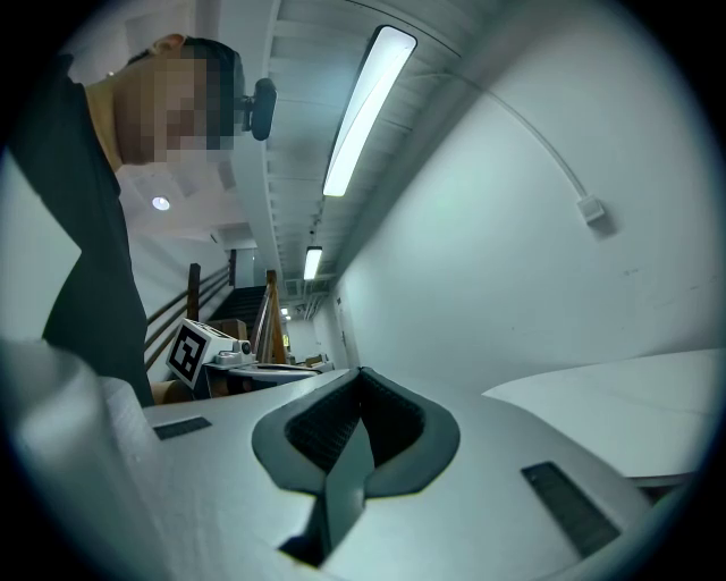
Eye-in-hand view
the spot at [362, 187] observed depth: 5.5 feet.
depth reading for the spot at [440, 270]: 3.6 feet.
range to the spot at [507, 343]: 2.3 feet.
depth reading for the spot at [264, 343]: 4.3 feet.
